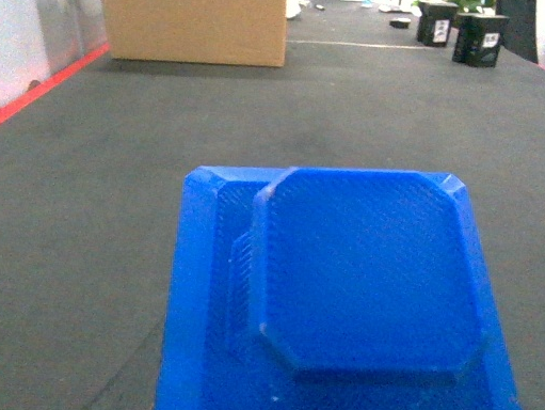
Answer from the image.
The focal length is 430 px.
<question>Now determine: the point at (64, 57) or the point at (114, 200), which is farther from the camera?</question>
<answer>the point at (64, 57)</answer>
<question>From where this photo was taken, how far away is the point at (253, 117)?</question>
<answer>813 millimetres</answer>
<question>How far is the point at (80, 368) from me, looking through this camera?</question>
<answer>336 millimetres</answer>
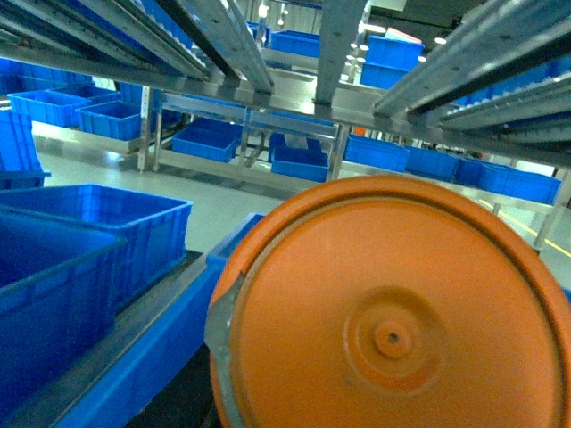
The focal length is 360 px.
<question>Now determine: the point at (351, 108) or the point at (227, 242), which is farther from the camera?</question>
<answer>the point at (351, 108)</answer>
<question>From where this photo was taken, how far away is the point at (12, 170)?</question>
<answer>929 millimetres</answer>
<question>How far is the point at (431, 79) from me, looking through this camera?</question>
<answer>528 millimetres</answer>
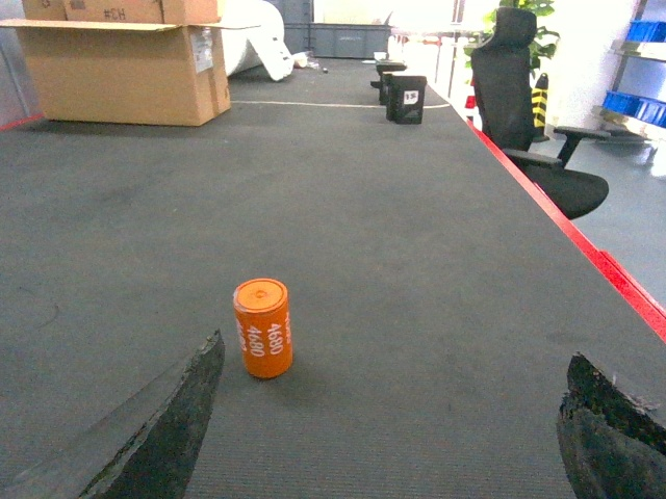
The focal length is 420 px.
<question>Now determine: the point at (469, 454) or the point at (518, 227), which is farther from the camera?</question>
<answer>the point at (518, 227)</answer>
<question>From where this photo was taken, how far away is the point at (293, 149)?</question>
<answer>994 millimetres</answer>
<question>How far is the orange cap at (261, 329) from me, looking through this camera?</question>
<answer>342 millimetres</answer>
